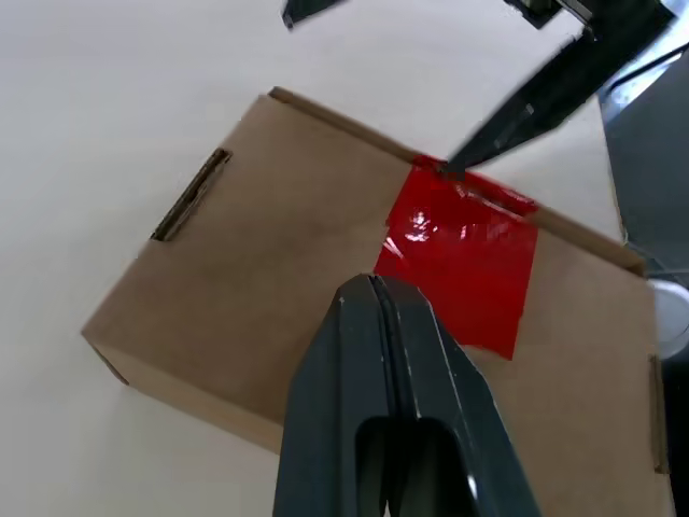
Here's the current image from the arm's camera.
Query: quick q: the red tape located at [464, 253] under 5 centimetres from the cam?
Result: no
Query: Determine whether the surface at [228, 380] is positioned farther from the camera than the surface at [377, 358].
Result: yes
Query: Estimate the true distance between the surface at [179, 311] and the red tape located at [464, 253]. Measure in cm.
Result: Somewhere around 8.2 centimetres.
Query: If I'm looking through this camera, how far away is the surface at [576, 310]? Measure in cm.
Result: Close to 12.8 centimetres.
